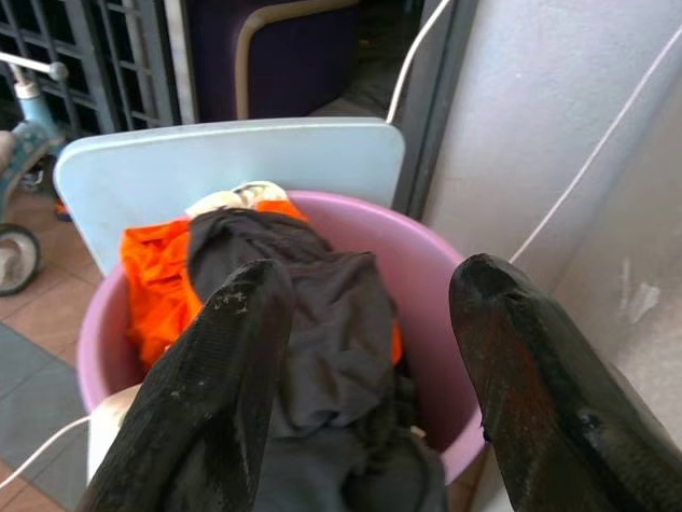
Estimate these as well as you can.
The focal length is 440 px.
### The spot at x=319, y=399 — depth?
9 inches

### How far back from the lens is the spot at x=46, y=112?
46 inches

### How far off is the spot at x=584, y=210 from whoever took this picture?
33 inches

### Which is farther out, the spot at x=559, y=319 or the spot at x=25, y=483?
The spot at x=25, y=483

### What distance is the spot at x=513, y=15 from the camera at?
29 inches

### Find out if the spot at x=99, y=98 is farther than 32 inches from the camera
Yes

